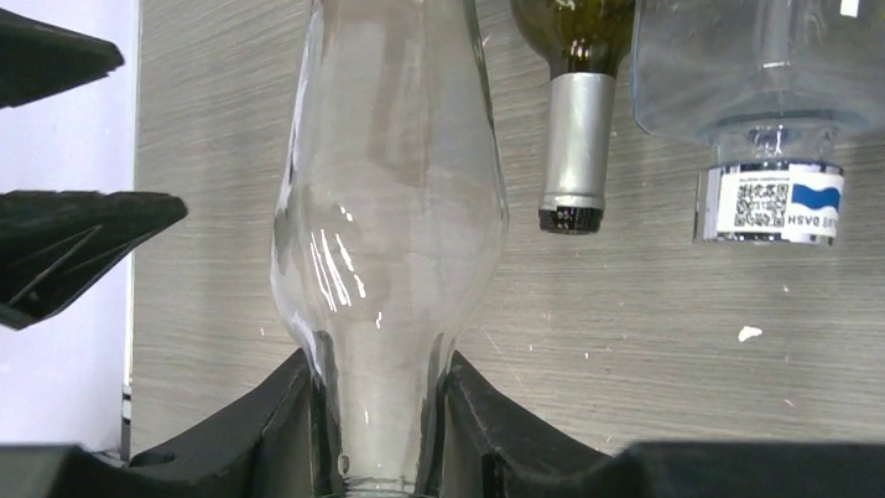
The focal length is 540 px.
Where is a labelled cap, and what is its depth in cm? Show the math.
Location: (770, 196)
Endpoints: (768, 241), (770, 161)
Size in the image = √((770 − 768)² + (241 − 161)²) = 80 px
Actual size ≈ 2.1 cm
Distance from the camera = focal length × actual size / size in the image = 540 × 2.1 / 80 = 14.2 cm
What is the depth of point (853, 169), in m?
0.249
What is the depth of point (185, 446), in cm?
8.0
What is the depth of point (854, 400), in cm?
24.8
